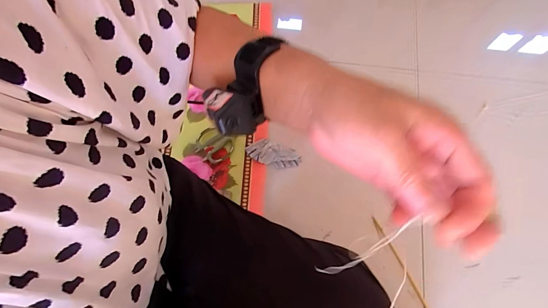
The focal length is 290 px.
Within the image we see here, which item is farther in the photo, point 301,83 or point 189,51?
point 189,51

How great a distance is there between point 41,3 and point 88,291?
8.23 inches

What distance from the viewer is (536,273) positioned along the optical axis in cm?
70.1

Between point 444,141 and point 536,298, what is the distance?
80.9cm

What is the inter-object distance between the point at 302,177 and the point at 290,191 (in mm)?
52

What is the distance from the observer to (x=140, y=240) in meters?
0.270

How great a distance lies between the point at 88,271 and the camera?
0.744ft

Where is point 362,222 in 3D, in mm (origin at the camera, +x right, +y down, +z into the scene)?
(231, 178, 758)

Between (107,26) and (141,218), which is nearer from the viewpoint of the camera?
(107,26)

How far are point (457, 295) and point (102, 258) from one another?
0.773 meters

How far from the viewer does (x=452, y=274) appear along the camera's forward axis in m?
0.702

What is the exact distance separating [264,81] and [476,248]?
18.4cm

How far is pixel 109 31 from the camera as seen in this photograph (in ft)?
0.719

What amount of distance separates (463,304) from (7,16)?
2.942 ft

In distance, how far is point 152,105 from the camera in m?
0.294

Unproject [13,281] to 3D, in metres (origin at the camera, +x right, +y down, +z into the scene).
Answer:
(-0.156, 0.076, 0.175)

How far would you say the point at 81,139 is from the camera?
21.3cm

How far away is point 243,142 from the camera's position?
79.4cm

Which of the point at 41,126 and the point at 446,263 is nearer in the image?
the point at 41,126

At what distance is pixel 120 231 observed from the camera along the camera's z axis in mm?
241

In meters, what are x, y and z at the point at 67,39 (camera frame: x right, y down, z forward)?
(-0.135, -0.075, 0.190)

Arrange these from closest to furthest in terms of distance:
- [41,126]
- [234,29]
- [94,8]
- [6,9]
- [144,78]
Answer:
[6,9]
[41,126]
[94,8]
[144,78]
[234,29]

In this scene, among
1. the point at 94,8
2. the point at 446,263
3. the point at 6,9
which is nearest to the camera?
the point at 6,9
